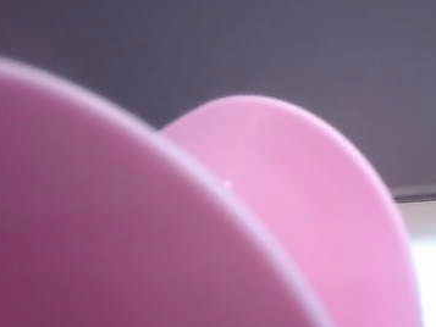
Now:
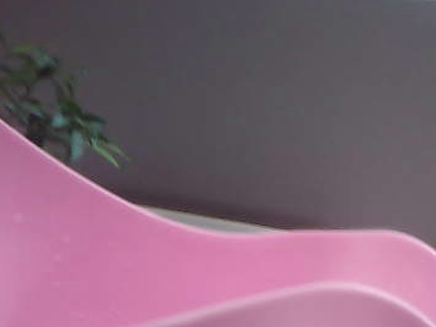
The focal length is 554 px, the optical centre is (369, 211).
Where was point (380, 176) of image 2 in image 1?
[276, 87]
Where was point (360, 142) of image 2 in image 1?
[239, 50]
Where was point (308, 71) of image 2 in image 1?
out of view
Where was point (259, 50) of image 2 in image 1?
out of view
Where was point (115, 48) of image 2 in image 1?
out of view
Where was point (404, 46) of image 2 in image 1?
out of view
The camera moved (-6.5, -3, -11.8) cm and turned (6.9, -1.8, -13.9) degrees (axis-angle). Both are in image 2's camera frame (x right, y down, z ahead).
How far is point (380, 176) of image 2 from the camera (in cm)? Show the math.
In image 1: (276, 87)
Lens distortion: small
Without the rotation = (276, 87) rotated by (-6.9, 1.8, 13.9) degrees = (319, 139)
Parallax in x = 319 − 380 = -61 px
Pixels from centre = 319 − 369 = -50 px
Depth = (focal length × move right − pixels from centre × move ahead) ÷ parallax = (554 × (-6.5) − (-50) × (-11.8)) ÷ (-61) = (-3601 − 590) ÷ (-61) = -4191 ÷ (-61) = 68.7 cm
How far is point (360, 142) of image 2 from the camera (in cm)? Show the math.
In image 1: (239, 50)
Lens distortion: small
Without the rotation = (239, 50) rotated by (-6.9, 1.8, 13.9) degrees = (294, 97)
Parallax in x = 294 − 360 = -66 px
Pixels from centre = 294 − 369 = -75 px
Depth = (focal length × move right − pixels from centre × move ahead) ÷ parallax = (554 × (-6.5) − (-75) × (-11.8)) ÷ (-66) = (-3601 − 885) ÷ (-66) = -4486 ÷ (-66) = 68.0 cm
